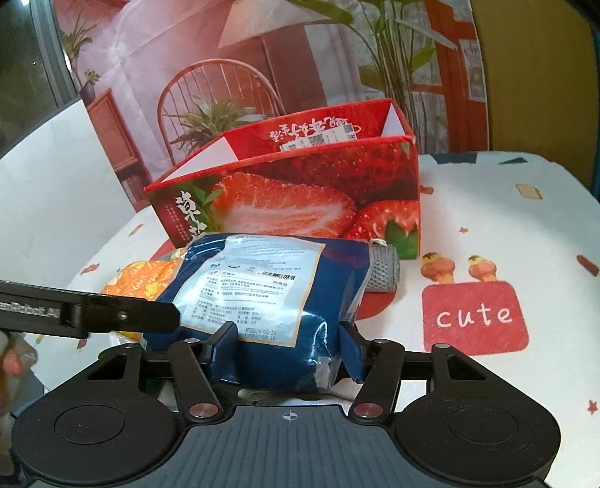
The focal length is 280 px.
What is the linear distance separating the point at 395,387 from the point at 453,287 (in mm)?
215

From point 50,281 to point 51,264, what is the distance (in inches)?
3.30

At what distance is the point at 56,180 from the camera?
0.921 meters

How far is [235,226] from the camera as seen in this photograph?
31.6 centimetres

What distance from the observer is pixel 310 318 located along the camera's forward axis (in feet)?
0.376

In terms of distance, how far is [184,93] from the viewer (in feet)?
2.241

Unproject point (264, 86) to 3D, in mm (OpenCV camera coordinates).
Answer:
(-63, -457, 625)

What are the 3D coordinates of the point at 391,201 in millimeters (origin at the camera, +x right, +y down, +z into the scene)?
(94, -56, 244)

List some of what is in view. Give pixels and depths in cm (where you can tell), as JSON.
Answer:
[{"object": "blue plastic-wrapped soft pack", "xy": [262, 285]}, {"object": "red strawberry box", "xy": [300, 196], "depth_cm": 26.7}, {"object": "orange flowered cushion", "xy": [146, 282]}, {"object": "white cartoon-print cloth", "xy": [506, 232], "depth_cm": 26.2}]

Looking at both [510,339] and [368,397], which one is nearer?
[368,397]

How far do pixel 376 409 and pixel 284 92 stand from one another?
73.7 cm

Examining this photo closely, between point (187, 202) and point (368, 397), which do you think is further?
point (187, 202)

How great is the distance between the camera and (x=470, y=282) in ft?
0.757

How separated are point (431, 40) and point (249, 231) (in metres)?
0.598

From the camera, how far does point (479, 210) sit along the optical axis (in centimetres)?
31.1

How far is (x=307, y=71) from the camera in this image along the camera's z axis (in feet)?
1.876

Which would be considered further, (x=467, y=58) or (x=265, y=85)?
(x=265, y=85)

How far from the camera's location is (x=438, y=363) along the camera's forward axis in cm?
7.1
